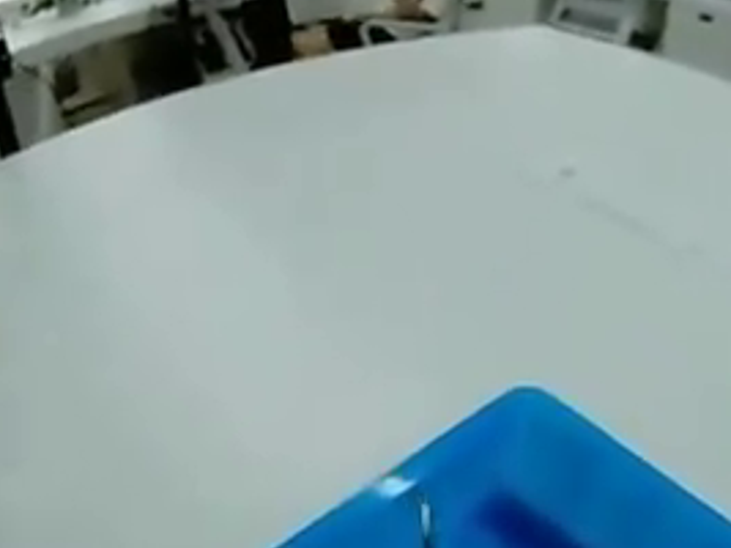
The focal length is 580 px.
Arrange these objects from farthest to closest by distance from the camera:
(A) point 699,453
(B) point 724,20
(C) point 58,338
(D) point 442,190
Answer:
(B) point 724,20 > (D) point 442,190 > (C) point 58,338 > (A) point 699,453

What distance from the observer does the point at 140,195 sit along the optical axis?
439 mm

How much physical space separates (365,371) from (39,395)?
16.9 cm

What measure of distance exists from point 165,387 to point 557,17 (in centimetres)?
300.5

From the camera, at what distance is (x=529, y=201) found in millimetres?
396

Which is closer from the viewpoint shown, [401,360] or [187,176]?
[401,360]

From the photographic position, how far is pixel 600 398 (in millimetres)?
240

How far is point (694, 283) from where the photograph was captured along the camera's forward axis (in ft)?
1.014

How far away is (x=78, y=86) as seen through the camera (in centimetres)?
322.1

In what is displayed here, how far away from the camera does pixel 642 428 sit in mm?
223

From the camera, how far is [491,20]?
3.005 metres

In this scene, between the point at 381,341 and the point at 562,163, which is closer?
the point at 381,341

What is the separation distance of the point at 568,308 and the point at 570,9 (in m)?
2.850

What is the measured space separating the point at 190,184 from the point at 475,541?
0.360 metres

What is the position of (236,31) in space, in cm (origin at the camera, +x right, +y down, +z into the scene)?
(-53.8, -98.7, 217.9)

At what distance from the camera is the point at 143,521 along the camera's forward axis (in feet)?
0.656

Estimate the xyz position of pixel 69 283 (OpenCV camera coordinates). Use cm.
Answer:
(-19.2, 0.3, 34.2)

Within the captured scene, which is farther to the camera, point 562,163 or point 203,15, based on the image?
point 203,15

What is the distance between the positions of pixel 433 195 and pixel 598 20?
104.82 inches

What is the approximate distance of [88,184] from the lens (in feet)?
1.549

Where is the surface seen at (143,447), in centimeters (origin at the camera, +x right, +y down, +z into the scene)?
(-9.8, 7.3, 23.1)

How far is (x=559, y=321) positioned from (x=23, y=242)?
0.389 m

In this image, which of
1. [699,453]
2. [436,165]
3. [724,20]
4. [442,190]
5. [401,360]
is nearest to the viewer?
[699,453]
